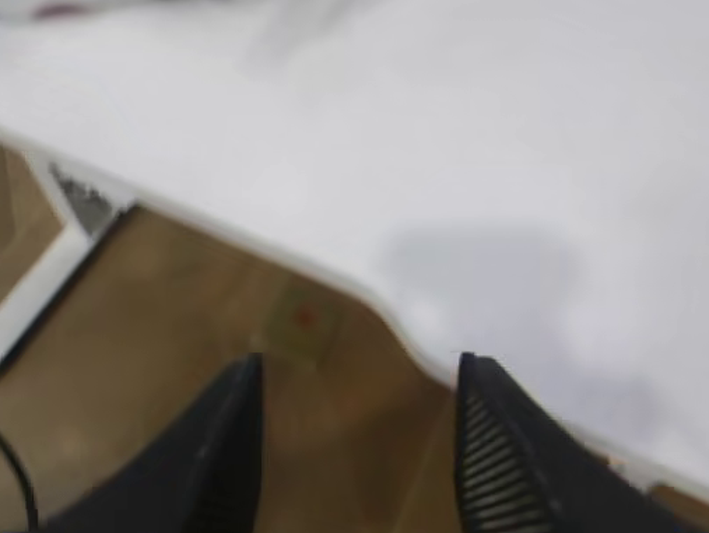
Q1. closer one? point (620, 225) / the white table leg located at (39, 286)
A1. Point (620, 225).

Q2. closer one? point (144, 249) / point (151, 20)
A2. Point (151, 20).

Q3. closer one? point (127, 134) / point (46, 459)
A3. Point (127, 134).

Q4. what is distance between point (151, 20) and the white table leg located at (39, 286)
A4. Roughly 922 millimetres.

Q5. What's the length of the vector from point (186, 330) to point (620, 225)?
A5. Roughly 947 millimetres.

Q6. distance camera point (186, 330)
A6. Roughly 1204 millimetres.

